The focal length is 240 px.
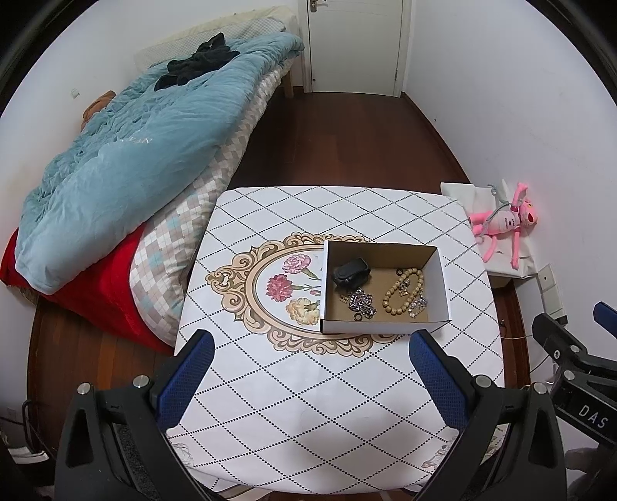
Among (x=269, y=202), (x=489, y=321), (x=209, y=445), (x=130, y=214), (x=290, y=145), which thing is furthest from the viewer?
(x=290, y=145)

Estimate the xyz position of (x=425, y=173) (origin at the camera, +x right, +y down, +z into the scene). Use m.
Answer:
(0.657, -0.502, 1.167)

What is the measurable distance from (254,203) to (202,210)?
12.8 cm

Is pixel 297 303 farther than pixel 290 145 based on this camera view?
No

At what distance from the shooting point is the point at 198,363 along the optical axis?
0.086 metres

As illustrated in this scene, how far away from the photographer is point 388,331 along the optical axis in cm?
30.8

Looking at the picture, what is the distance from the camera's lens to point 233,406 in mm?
282

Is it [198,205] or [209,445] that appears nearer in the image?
[209,445]

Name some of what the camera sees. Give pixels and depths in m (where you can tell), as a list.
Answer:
- silver chain (361,303)
- bead bracelet (403,295)
- black band (350,272)
- box (386,328): 0.295 m
- table (309,385): 0.298 m

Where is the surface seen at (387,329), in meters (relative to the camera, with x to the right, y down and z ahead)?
(0.105, 0.093, 0.303)

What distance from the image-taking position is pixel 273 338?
1.100ft

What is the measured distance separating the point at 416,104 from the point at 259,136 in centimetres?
132.9

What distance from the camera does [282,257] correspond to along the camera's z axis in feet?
1.328

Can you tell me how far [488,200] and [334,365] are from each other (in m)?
0.933

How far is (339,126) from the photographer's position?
1416 mm

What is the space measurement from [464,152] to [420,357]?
1.400 meters

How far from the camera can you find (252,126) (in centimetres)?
71.9

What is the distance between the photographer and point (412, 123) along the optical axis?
147.5 centimetres
